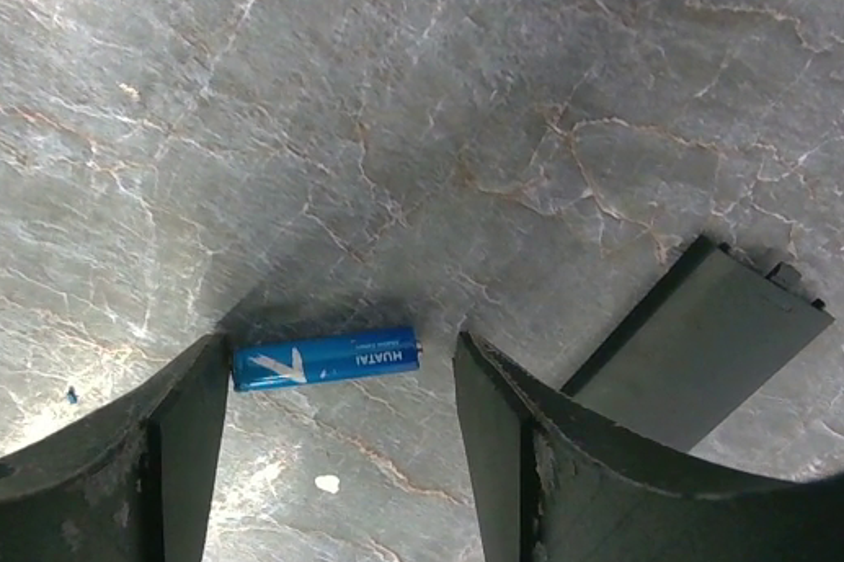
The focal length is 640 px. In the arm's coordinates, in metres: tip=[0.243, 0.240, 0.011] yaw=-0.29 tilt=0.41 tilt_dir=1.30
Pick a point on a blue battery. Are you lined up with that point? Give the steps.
Blue battery: at (322, 358)
Spot straight below the gripper: (338, 345)
Offset right in the image ≈ -0.003 m
Offset up in the image ≈ 0.000 m
Image right, in the arm's axes = (cos(yaw), sin(yaw)) = (cos(-0.29), sin(-0.29)) = (0.958, -0.286)
Image up, in the arm's axes = (-sin(yaw), cos(yaw)) = (0.286, 0.958)
Move = offset right × image right + offset up × image up = -0.003 × (0.958, -0.286) + 0.000 × (0.286, 0.958) = (-0.003, 0.001) m
New position = tip + move = (0.243, 0.240) + (-0.003, 0.001) = (0.240, 0.241) m
Distance to move = √((-0.003)² + 0.001²) = 0.003 m
Lined up (within 0.02 m)? 0.003 < 0.02, so yes
